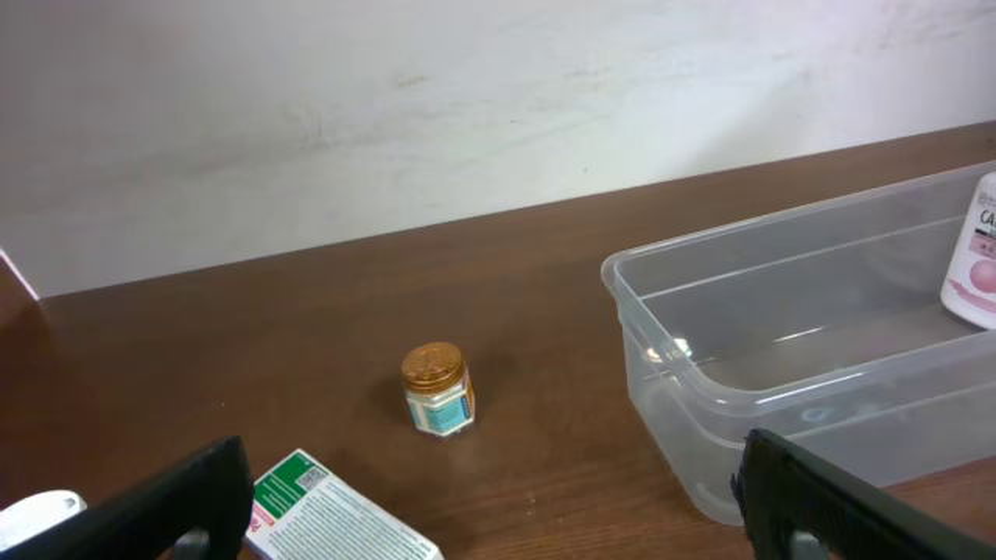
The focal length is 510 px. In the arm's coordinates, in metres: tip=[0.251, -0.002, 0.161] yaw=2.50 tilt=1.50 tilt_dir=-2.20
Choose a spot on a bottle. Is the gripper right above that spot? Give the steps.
Bottle: pixel (970, 282)
Spot straight below the gripper: below the picture
Offset right in the picture ≈ 0.287 m
Offset up in the picture ≈ 0.213 m
Picture right, in the arm's axes = (cos(yaw), sin(yaw)) = (cos(2.50), sin(2.50)) = (-0.801, 0.598)
Picture up, in the arm's axes = (-sin(yaw), cos(yaw)) = (-0.598, -0.801)
Move = offset right * picture right + offset up * picture up = 0.287 * (-0.801, 0.598) + 0.213 * (-0.598, -0.801) = (-0.357, 0.001) m
New position = tip + move = (0.251, -0.002) + (-0.357, 0.001) = (-0.106, -0.001) m
Distance to move = sqrt((-0.357)^2 + 0.001^2) = 0.357 m
Lined up (within 0.02 m)? 0.357 >= 0.02, so no
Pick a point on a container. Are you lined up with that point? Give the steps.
Container: pixel (794, 336)
Spot straight below the gripper: below the picture
Offset right in the picture ≈ 0.186 m
Offset up in the picture ≈ 0.222 m
Picture right, in the arm's axes = (cos(yaw), sin(yaw)) = (cos(2.50), sin(2.50)) = (-0.801, 0.598)
Picture up, in the arm's axes = (-sin(yaw), cos(yaw)) = (-0.598, -0.801)
Move = offset right * picture right + offset up * picture up = 0.186 * (-0.801, 0.598) + 0.222 * (-0.598, -0.801) = (-0.282, -0.067) m
New position = tip + move = (0.251, -0.002) + (-0.282, -0.067) = (-0.031, -0.069) m
Distance to move = sqrt((-0.282)^2 + (-0.067)^2) = 0.290 m
Lined up (within 0.02 m)? 0.290 >= 0.02, so no
